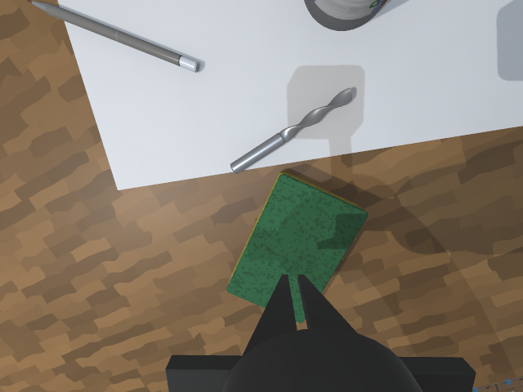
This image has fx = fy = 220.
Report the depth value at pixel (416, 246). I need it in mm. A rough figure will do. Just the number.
193
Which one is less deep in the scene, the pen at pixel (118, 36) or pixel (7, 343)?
pen at pixel (118, 36)
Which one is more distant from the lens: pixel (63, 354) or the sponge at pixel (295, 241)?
pixel (63, 354)
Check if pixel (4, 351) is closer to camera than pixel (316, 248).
no
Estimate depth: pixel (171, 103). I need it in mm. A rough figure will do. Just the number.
178
